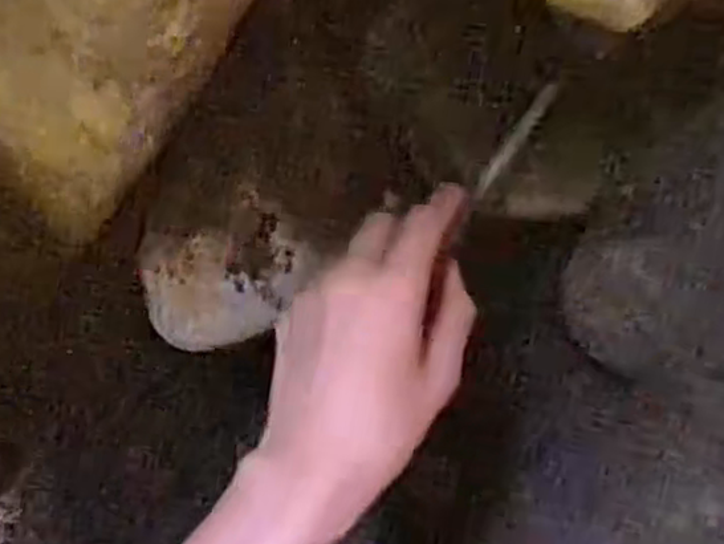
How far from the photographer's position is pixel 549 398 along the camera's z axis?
0.565m

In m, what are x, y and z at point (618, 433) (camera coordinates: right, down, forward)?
(0.147, 0.097, 0.559)

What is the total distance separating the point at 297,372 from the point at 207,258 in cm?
10.0

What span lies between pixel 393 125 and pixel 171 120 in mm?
116

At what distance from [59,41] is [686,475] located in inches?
16.34

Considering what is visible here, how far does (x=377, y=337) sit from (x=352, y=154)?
0.420 feet

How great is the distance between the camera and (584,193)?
52.8cm

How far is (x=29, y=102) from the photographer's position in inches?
15.94

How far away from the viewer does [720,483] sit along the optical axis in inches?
21.31

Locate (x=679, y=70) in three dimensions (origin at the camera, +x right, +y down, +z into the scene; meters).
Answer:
(0.152, -0.096, 0.497)

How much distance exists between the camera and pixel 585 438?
22.18 inches

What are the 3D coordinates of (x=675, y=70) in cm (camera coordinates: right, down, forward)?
(15.0, -9.6, 49.7)

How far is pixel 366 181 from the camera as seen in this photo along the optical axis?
0.483 meters

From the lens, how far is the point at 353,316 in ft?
1.262

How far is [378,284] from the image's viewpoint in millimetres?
387

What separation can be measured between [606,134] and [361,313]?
0.201 metres

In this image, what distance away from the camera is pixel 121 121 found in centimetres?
40.3

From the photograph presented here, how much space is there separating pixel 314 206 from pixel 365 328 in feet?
0.371
